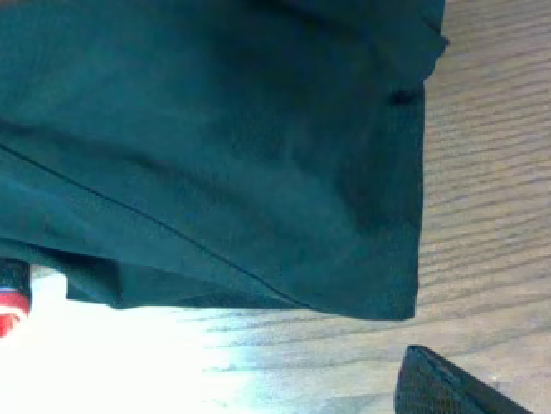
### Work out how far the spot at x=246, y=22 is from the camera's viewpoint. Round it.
23 centimeters.

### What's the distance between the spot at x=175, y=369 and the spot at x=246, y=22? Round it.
17 centimeters.

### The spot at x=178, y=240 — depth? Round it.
23 centimeters.

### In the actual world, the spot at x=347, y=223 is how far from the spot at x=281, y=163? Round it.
4 centimeters.

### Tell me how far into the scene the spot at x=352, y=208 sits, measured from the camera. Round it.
25 centimeters.

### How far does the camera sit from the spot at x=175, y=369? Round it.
26 centimeters.

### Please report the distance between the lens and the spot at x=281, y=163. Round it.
23 centimeters.

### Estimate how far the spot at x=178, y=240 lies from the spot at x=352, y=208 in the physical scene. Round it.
8 centimeters.

